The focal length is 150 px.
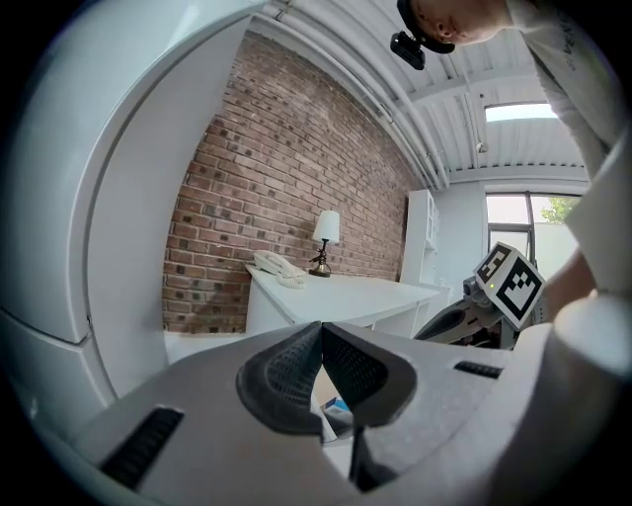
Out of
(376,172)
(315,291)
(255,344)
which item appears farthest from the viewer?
(376,172)

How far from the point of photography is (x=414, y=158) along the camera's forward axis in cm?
175.5

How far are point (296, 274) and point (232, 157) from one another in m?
0.66

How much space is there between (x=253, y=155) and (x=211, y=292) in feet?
2.38

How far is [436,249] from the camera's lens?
79.59 inches

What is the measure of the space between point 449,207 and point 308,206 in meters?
2.83

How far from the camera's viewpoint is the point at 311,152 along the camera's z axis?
34.58 inches

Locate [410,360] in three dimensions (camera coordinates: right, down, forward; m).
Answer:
(0.039, 0.046, 0.049)

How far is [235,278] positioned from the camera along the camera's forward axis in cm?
68.7

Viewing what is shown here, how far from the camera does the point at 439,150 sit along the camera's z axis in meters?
1.74

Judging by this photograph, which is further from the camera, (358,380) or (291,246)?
(291,246)

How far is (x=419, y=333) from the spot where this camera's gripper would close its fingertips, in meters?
0.18

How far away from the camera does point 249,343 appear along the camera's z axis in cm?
6.6

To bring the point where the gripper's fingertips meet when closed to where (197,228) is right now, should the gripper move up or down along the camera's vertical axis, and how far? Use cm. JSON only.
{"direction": "up", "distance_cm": 15.8}

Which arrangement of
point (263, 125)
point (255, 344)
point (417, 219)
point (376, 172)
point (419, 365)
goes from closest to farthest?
point (419, 365) → point (255, 344) → point (263, 125) → point (376, 172) → point (417, 219)

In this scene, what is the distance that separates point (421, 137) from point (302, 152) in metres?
1.85

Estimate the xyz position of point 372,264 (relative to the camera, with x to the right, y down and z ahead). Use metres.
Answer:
(0.534, 0.120, 1.392)

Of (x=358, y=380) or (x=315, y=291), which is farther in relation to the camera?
(x=315, y=291)

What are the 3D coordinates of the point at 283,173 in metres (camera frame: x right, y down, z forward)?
(-0.194, -0.451, 0.787)

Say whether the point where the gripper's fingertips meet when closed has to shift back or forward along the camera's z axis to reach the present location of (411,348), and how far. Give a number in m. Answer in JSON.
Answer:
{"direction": "back", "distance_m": 0.053}

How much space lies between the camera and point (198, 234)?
571 mm

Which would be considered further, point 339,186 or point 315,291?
point 339,186

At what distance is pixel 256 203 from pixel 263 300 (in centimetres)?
50.3

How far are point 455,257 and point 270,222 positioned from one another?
9.486 ft

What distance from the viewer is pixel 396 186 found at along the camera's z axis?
1.61 meters

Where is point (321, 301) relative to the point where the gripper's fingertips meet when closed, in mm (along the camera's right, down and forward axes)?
(2, 72, 254)

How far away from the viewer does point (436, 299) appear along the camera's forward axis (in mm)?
1264
